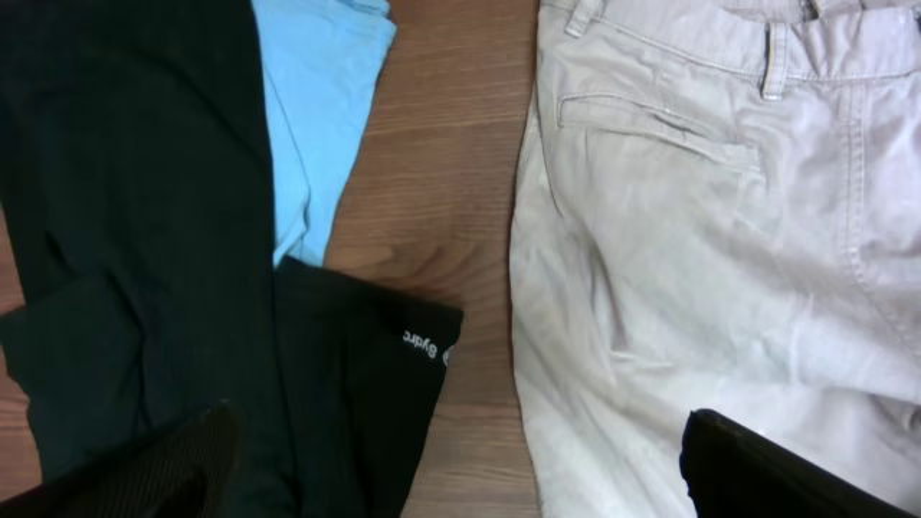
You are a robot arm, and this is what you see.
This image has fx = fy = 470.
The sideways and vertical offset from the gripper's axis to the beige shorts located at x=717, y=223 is 16.5 cm to the right and 3.9 cm down.
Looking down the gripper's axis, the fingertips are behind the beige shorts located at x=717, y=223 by 21.0 cm.
